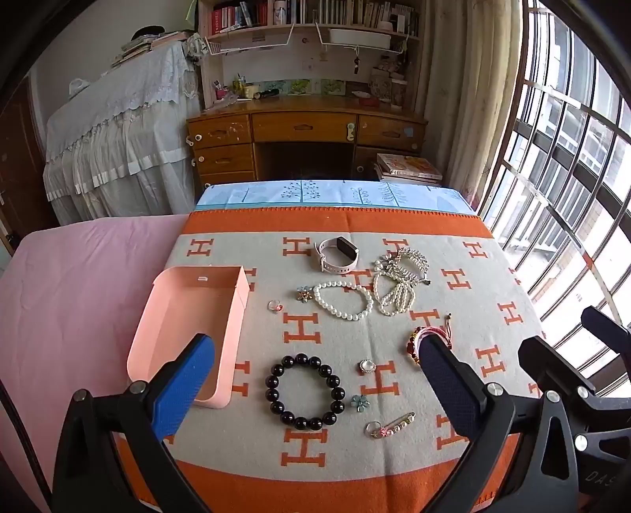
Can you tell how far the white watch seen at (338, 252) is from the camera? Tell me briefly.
Close to 39.0 centimeters.
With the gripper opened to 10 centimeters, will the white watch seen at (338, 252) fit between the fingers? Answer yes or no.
yes
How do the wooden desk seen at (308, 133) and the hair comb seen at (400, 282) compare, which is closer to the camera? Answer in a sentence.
That's the hair comb.
